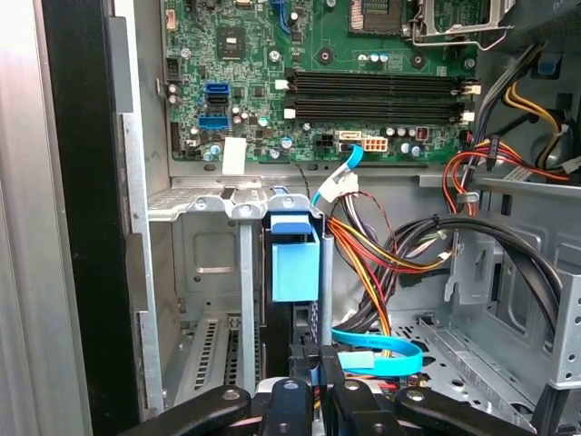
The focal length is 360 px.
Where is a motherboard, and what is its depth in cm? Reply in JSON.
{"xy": [300, 79], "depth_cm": 27.2}
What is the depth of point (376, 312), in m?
0.260
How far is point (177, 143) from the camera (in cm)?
27.1
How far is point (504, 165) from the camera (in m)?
0.277
